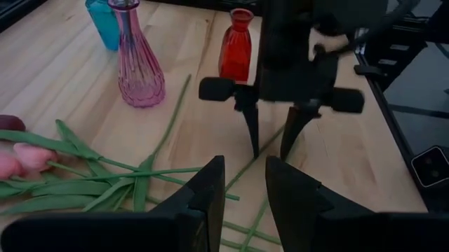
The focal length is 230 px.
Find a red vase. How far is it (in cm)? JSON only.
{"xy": [237, 48], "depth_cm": 36.9}
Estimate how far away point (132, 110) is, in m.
0.347
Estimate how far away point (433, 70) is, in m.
2.106
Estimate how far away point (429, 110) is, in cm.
175.6
